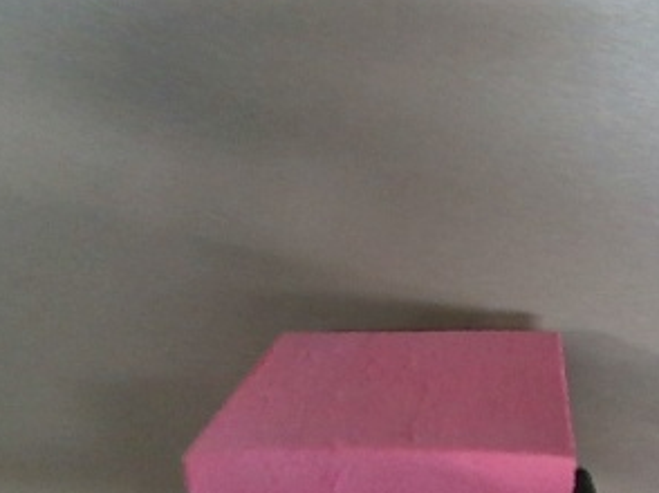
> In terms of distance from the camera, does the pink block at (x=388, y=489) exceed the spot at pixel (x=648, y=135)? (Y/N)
N
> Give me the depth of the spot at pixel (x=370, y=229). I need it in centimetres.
19.1 centimetres
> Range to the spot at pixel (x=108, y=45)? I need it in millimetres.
194 millimetres
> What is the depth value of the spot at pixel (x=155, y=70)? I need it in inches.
7.6 inches
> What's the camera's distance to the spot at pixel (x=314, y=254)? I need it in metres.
0.195 metres
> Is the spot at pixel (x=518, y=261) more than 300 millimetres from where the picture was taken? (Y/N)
N
